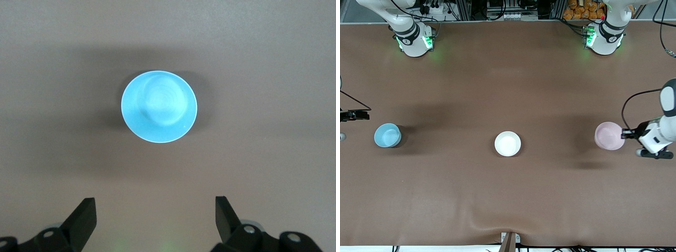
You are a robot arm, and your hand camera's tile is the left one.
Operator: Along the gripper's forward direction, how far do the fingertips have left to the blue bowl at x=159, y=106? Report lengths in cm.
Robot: The blue bowl at x=159, y=106: 21.1 centimetres.
